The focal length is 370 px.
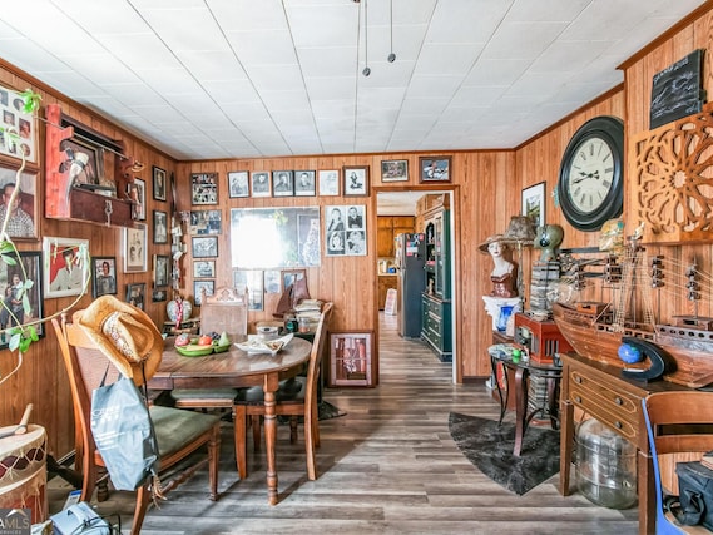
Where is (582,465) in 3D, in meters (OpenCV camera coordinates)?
(1.37, 1.21, 2.28)

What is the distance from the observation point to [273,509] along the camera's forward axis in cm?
214

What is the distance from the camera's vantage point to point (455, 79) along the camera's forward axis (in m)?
2.51

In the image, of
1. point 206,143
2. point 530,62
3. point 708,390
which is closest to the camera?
point 708,390

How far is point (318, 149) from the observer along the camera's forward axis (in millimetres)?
3991

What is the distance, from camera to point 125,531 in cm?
196

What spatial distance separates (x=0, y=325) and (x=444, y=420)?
3.21m

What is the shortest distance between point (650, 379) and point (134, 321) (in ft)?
8.08

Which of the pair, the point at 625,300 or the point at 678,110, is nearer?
the point at 678,110

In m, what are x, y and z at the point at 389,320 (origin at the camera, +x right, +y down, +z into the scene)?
(0.73, 1.18, 8.39)

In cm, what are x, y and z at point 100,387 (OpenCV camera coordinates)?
(-116, 55, 167)

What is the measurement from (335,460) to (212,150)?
127 inches

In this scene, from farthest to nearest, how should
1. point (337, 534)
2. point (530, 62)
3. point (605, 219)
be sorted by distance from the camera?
point (605, 219), point (530, 62), point (337, 534)

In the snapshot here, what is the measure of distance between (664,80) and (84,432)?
362 cm

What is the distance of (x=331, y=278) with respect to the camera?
426 centimetres

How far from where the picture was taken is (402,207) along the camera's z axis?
8451 mm

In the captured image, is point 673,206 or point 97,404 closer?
point 97,404

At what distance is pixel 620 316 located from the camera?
7.16 feet

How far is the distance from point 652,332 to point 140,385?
8.30 feet

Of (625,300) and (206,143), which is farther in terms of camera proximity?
(206,143)

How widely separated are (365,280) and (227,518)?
8.72 ft

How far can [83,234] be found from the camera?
283 cm

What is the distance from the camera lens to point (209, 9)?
1.76 meters
